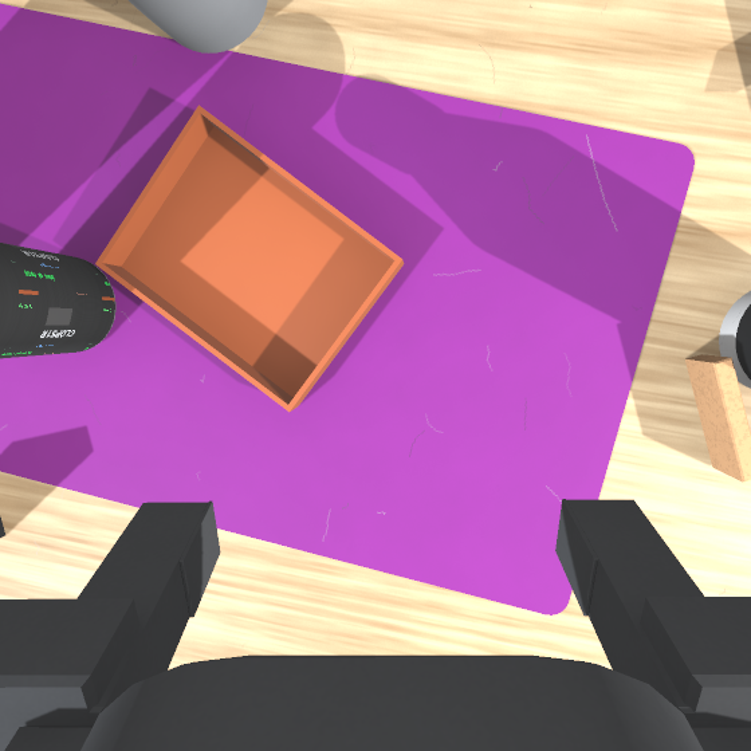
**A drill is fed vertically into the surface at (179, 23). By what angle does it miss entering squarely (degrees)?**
85 deg

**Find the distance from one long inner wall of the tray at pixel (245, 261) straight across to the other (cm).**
9 cm

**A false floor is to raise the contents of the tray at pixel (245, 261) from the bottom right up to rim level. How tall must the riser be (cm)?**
2 cm

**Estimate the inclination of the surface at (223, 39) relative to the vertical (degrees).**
7 deg

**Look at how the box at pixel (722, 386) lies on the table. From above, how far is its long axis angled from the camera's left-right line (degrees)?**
73 deg

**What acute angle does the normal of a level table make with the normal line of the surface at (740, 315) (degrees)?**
89 deg

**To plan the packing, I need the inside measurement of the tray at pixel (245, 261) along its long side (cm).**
12 cm

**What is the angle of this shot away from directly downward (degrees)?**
7 deg

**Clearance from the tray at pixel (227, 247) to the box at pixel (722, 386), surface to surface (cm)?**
15 cm

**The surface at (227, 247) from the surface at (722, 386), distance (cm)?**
26 cm

